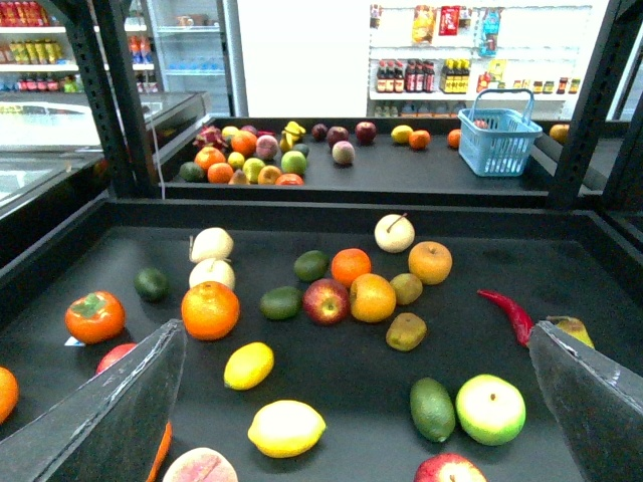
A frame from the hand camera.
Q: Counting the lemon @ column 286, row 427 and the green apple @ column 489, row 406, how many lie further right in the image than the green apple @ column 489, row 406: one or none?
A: none
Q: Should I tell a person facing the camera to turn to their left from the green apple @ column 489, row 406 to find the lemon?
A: no
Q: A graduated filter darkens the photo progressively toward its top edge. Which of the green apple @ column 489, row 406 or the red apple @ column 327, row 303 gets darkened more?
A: the red apple
